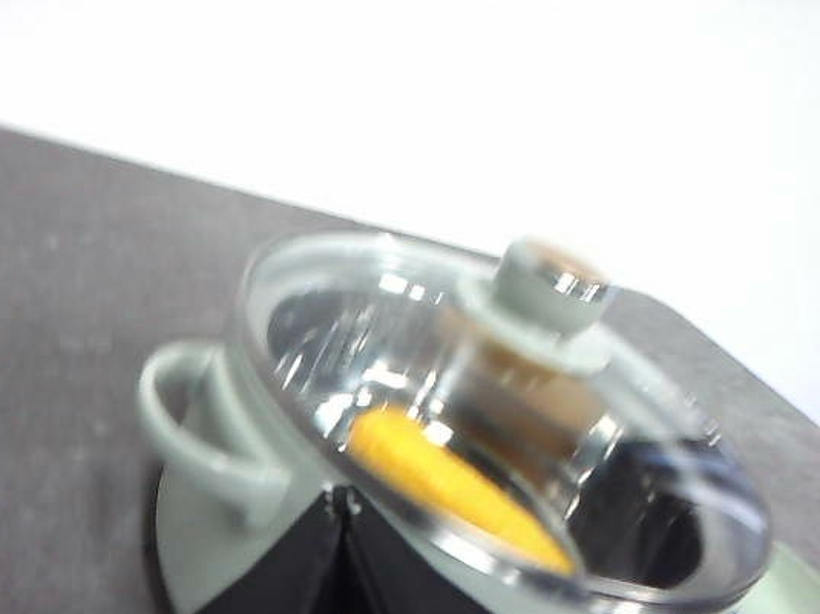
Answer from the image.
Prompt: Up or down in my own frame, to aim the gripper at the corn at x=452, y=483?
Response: Shift down.

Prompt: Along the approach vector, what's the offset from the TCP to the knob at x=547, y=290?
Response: It's 14.5 cm.

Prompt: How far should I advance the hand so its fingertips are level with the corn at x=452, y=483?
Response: Close to 17.4 cm.

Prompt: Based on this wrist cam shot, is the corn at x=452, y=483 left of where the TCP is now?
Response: nope

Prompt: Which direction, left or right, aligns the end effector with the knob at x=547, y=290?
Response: Right, judging by the image.

